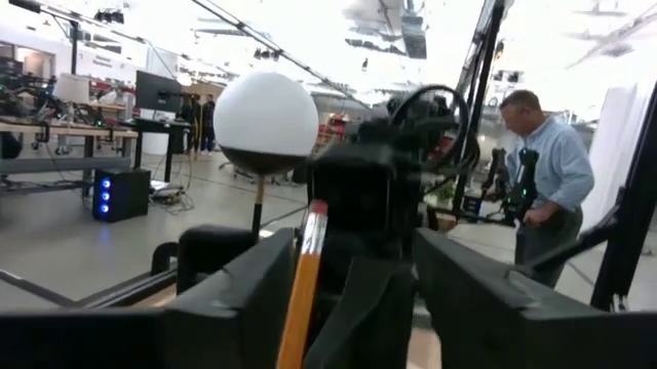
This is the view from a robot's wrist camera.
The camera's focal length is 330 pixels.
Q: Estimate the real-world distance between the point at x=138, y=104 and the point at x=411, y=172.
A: 417 centimeters.
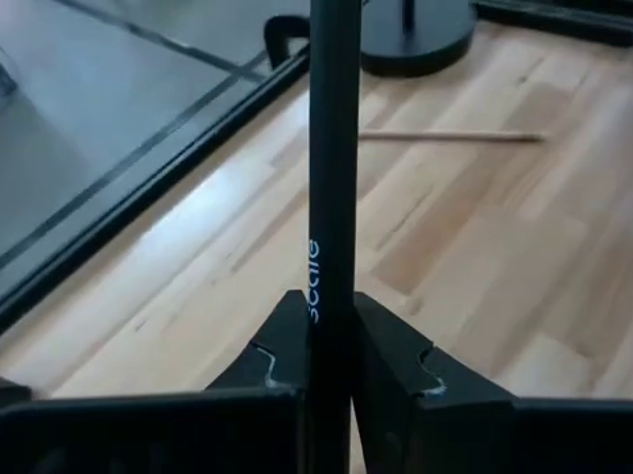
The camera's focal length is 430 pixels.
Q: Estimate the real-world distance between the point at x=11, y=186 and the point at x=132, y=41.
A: 124 centimeters.
